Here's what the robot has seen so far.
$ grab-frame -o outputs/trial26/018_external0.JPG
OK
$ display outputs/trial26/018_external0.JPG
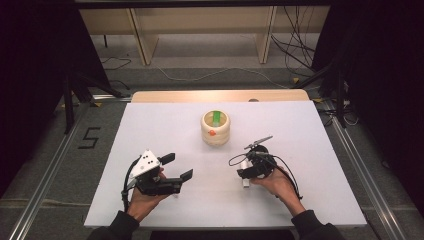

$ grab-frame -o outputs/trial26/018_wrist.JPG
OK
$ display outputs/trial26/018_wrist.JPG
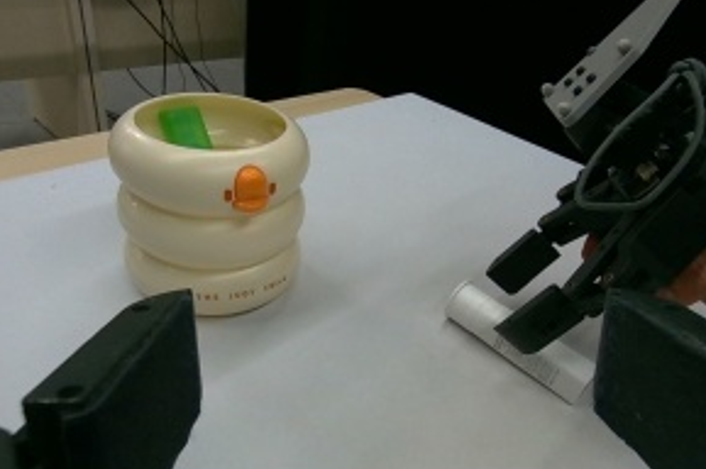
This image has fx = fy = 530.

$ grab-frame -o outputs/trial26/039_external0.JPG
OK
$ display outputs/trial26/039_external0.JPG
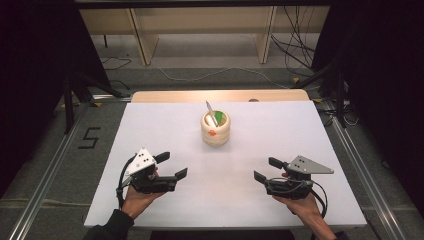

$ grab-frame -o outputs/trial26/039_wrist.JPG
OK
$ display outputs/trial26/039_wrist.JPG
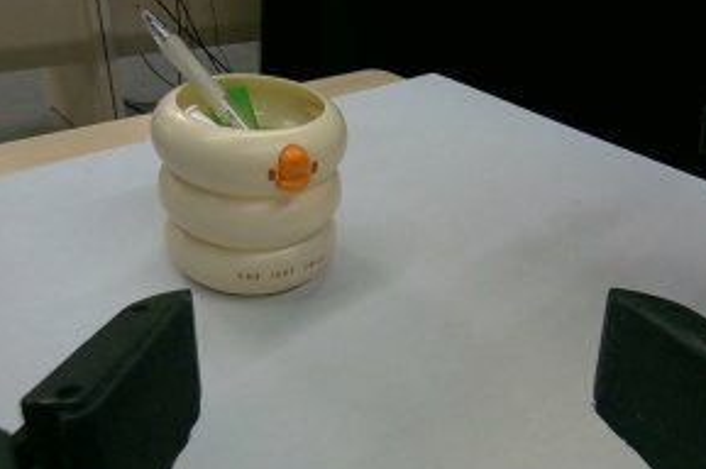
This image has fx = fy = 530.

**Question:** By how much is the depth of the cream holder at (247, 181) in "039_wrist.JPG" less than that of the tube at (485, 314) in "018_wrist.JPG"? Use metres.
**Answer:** 0.051

